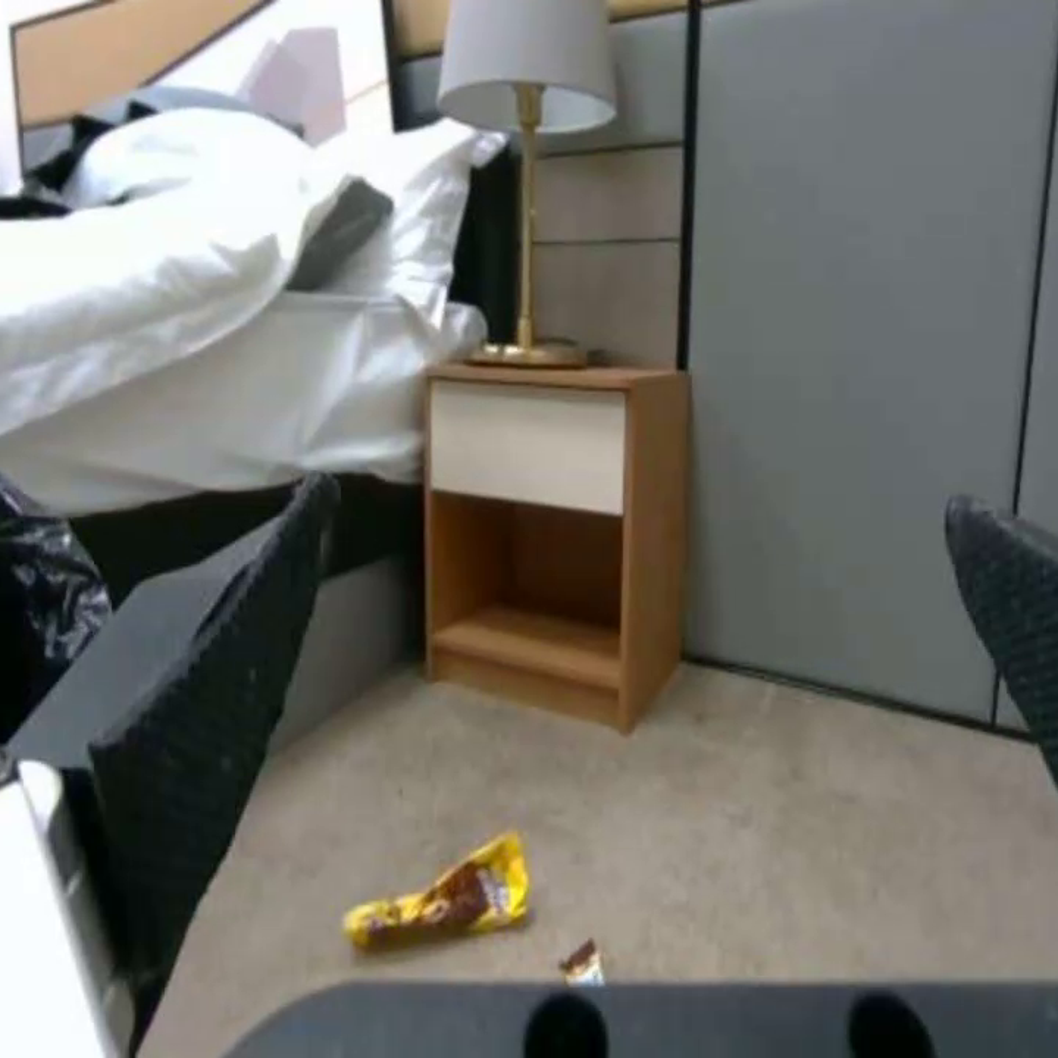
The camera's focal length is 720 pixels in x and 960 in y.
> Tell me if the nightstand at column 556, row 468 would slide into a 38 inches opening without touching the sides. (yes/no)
yes
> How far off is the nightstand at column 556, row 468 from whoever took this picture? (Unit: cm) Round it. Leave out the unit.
111
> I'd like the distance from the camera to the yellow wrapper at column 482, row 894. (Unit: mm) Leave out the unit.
742
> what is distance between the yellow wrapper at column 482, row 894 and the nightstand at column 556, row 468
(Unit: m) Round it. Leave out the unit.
0.51
